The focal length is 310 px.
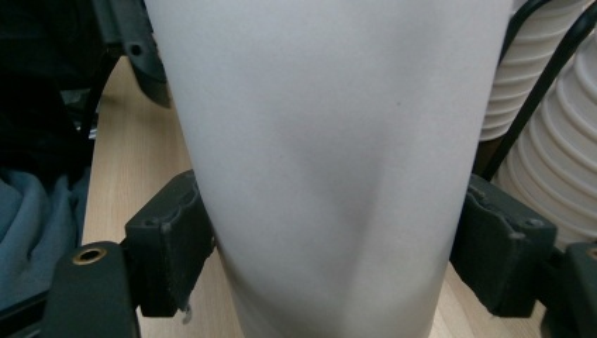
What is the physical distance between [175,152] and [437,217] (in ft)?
0.850

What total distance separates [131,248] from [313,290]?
4.1cm

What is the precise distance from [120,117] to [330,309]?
0.323 m

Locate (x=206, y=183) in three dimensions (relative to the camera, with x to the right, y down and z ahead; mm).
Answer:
(-20, 3, 68)

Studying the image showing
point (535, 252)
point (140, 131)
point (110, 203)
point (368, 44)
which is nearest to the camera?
point (368, 44)

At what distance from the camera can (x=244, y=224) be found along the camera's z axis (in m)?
0.065

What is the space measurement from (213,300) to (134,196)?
117 mm

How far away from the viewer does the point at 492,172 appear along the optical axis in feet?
0.683

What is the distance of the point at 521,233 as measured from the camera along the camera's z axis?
64mm

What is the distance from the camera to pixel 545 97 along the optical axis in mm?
158

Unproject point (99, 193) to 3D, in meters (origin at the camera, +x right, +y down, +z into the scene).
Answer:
(-0.170, 0.021, 0.261)

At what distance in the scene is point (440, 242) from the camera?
0.069 meters

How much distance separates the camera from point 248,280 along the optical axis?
0.247 feet

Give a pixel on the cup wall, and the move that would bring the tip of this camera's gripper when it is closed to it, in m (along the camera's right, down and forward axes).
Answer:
(331,175), offset (-0.003, -0.005, -0.058)

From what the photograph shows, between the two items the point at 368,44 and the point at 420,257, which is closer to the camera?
the point at 368,44

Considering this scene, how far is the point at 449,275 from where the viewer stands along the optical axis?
0.640 feet

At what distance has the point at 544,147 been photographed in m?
0.159

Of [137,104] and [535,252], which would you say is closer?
[535,252]
